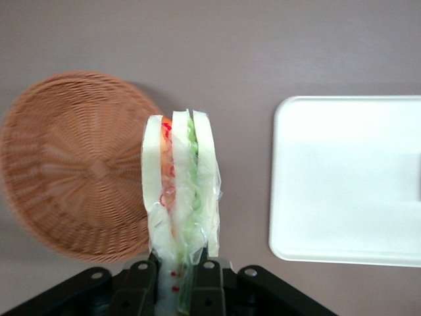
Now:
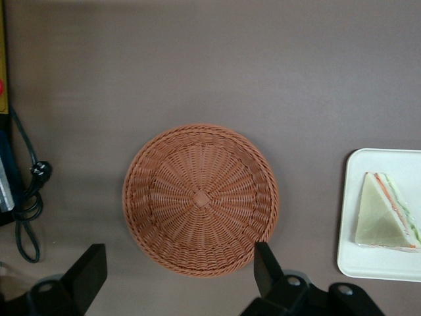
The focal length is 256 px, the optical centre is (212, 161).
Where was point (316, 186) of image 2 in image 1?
[239, 149]
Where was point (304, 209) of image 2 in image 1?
[227, 178]
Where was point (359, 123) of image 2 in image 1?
[289, 65]
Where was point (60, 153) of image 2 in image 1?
out of view
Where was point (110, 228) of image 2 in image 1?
[4, 207]
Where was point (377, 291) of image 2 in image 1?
[321, 277]
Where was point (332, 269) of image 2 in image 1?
[267, 251]
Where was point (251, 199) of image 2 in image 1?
hidden
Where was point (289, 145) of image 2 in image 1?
[202, 97]
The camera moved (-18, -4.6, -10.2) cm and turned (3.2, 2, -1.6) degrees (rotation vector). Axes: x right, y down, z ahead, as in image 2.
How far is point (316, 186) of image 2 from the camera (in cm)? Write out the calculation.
Match in image 1: (239, 149)
Lens distortion: small
Corrected for the turn = (239, 149) rotated by (-3.2, -2, 1.6) degrees = (230, 164)
Shift in x = 230 - 316 = -86 px
Pixels from centre = 230 - 212 = 18 px
Depth = (focal length × move right - pixels from centre × move ahead) / shift = (256 × (-18) - 18 × (-10.2)) / (-86) = (-4608 - (-183.6)) / (-86) = -4424.4 / (-86) = 51.4 cm
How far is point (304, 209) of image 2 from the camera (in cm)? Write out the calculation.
Match in image 1: (227, 178)
Lens distortion: small
Corrected for the turn = (227, 178) rotated by (-3.2, -2, 1.6) degrees = (217, 193)
Shift in x = 217 - 304 = -87 px
Pixels from centre = 217 - 212 = 5 px
Depth = (focal length × move right - pixels from centre × move ahead) / shift = (256 × (-18) - 5 × (-10.2)) / (-87) = (-4608 - (-51)) / (-87) = -4557 / (-87) = 52.4 cm
